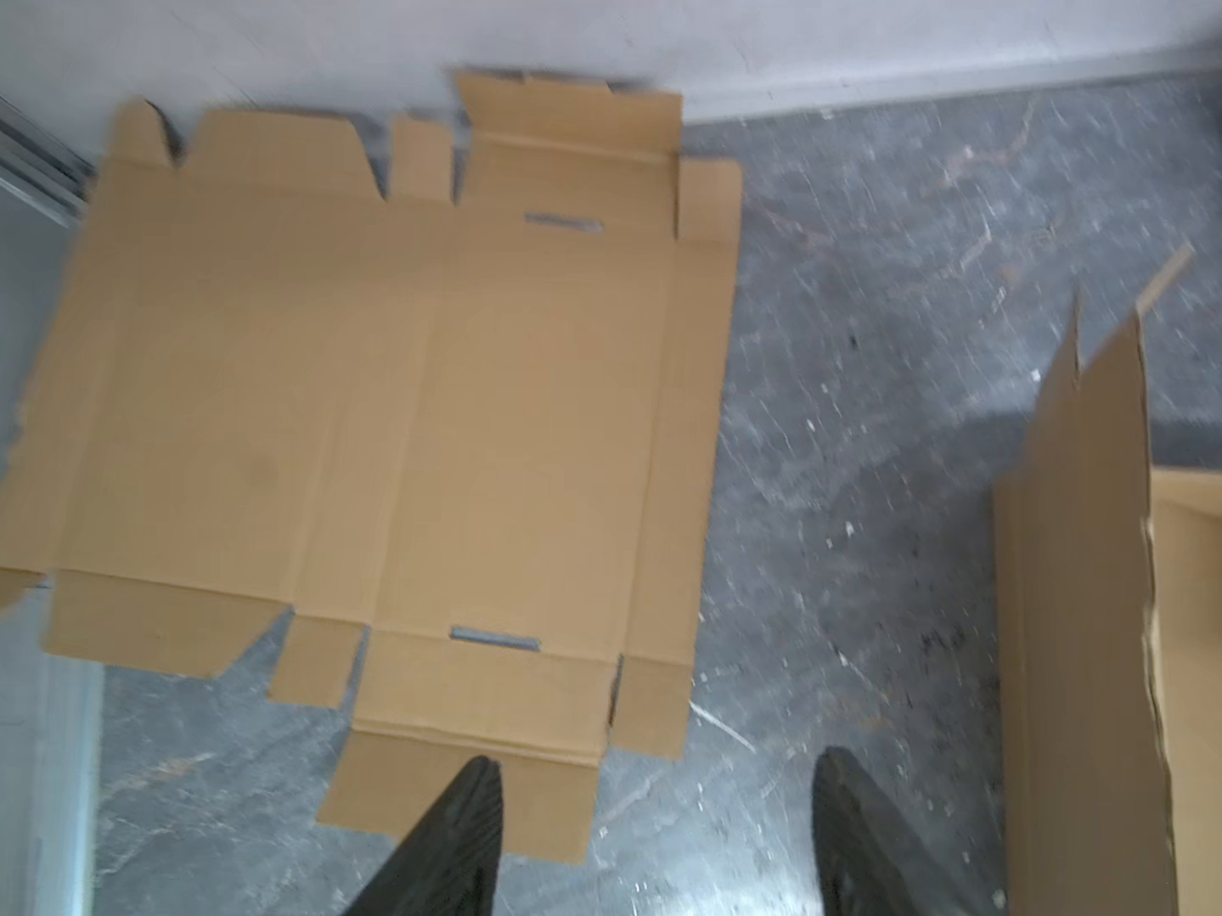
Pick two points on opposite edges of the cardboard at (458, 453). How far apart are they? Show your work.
Actual size ≈ 45.9 cm
Opposite edges: (28, 392), (710, 490)
Apparent size = √((710 − 28)² + (490 − 392)²) = 689 px
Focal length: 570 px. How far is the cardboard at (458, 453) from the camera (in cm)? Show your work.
Depth = focal length × actual size ÷ apparent size = 570 × 45.9 ÷ 689 = 38.0 cm
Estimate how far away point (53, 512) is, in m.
0.37
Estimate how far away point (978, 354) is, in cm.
39.7
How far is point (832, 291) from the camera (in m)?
0.40
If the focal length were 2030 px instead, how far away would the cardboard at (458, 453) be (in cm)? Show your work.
Depth = focal length × actual size ÷ apparent size = 2030 × 45.9 ÷ 689 = 135.2 cm
